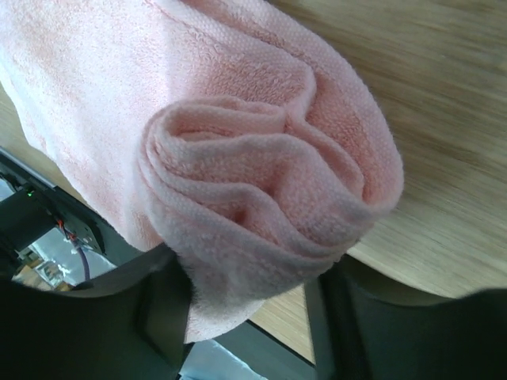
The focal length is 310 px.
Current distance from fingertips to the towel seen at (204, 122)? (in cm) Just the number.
7.0
